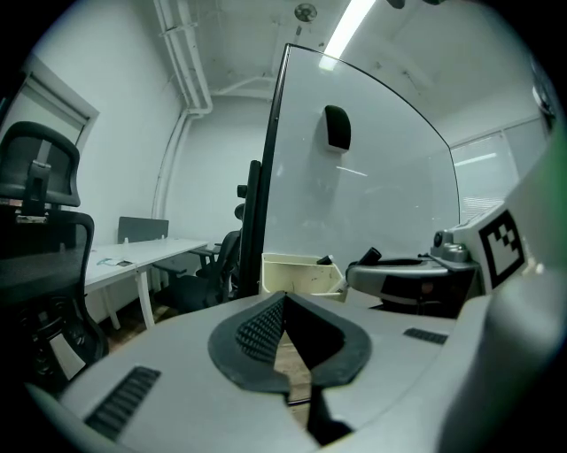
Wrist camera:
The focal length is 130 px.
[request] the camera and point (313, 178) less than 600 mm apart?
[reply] Yep.
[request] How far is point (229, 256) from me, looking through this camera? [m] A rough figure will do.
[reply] 0.96 m.
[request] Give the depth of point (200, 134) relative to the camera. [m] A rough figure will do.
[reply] 1.61 m.
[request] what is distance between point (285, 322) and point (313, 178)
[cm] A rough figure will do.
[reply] 25 cm.
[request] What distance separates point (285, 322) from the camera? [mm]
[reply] 94 mm.
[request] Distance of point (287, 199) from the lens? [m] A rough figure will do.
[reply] 0.25 m.
